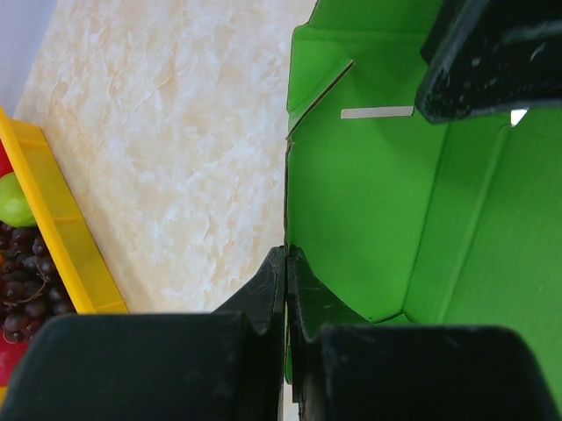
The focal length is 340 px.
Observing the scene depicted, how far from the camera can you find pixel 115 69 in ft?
1.391

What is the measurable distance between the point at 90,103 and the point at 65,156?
0.270 ft

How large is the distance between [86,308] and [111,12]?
360 millimetres

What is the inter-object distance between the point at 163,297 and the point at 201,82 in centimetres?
24.2

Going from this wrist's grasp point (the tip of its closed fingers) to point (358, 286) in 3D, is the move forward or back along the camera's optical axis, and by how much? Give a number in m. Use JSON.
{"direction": "forward", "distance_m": 0.030}

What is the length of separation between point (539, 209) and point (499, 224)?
17 mm

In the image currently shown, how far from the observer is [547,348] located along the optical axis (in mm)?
137

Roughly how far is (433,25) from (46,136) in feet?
1.768

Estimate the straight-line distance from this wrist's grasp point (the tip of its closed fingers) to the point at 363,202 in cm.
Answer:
4.2

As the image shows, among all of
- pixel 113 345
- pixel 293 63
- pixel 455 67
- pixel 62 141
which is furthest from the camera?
pixel 62 141

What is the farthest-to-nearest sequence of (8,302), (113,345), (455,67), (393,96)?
1. (8,302)
2. (393,96)
3. (455,67)
4. (113,345)

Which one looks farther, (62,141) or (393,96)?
(62,141)

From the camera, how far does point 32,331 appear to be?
1.262 ft

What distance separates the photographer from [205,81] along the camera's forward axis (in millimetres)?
365

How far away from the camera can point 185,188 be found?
37.6 cm

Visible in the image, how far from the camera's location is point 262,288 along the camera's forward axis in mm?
96

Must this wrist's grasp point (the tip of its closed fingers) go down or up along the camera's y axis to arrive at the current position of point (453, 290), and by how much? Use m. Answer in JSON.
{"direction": "down", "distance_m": 0.021}

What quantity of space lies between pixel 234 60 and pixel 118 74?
171mm

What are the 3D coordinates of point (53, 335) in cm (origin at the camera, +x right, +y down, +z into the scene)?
(-2.3, 1.2, 3.3)

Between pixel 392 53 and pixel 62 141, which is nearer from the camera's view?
pixel 392 53

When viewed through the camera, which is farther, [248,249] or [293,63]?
[248,249]

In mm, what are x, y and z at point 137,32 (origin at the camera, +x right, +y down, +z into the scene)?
(-178, -216, 409)

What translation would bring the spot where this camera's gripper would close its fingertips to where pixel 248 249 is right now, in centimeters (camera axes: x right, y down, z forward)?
(-3.7, 1.9, 19.3)

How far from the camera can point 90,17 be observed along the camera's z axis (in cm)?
44.5

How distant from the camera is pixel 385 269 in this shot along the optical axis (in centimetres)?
18.1

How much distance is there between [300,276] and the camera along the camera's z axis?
10.6cm

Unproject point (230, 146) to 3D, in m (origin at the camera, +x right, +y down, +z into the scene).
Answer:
(-0.056, -0.067, 0.351)
